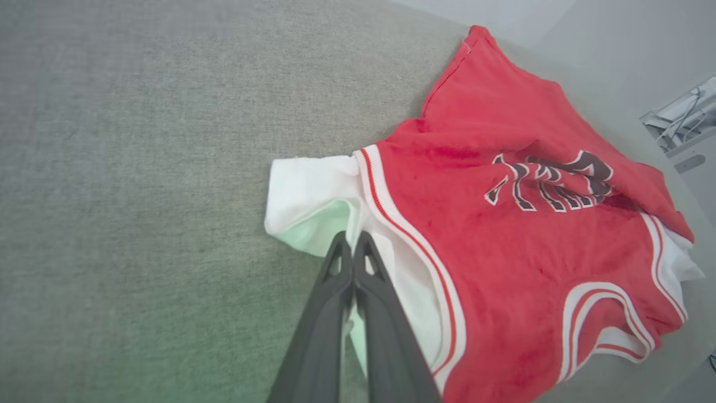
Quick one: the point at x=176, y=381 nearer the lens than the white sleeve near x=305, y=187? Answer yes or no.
Yes.

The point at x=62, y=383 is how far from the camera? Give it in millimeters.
92 mm.

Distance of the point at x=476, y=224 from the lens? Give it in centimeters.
18.6 cm.

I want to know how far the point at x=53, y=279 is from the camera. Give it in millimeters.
100 mm.

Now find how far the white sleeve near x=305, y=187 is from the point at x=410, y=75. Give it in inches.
5.8 in.

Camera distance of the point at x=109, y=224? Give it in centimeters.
11.4 cm.

